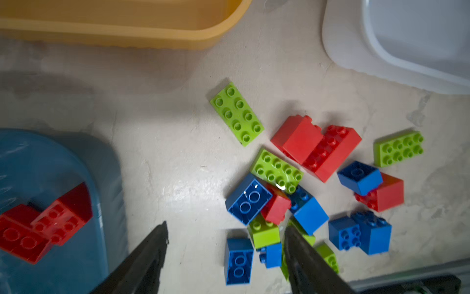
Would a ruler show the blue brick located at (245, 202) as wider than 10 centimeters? no
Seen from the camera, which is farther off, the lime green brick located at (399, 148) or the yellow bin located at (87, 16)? the lime green brick
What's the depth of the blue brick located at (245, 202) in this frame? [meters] 0.194 meters
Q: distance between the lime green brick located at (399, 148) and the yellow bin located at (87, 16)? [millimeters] 395 millimeters
